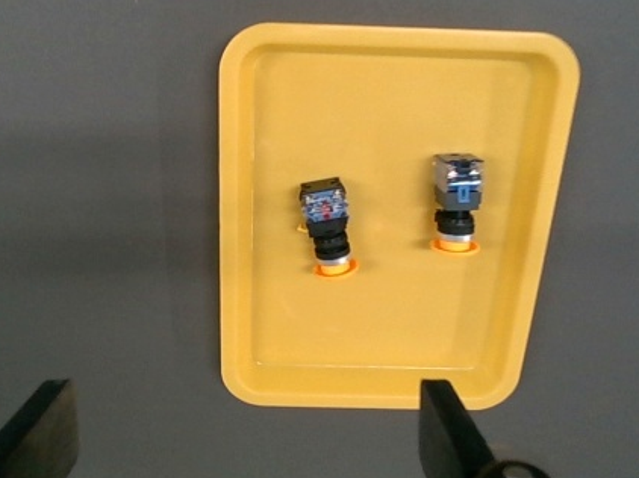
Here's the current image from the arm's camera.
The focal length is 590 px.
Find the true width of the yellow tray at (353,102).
10.4 inches
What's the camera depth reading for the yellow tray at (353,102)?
18.2 inches
